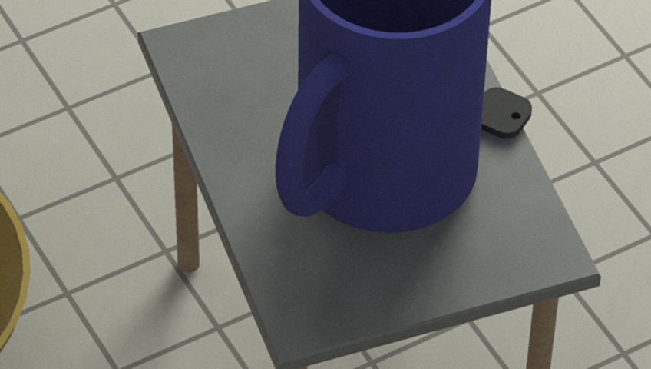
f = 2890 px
| the spot at (544,224)/the spot at (510,81) farther from lens | the spot at (510,81) |
| the mug @ (384,111) depth (from camera) | 106cm |
| proximity winner the spot at (105,127) vs the spot at (419,134) | the spot at (419,134) |
| the spot at (411,176) distance from viewpoint | 109cm |
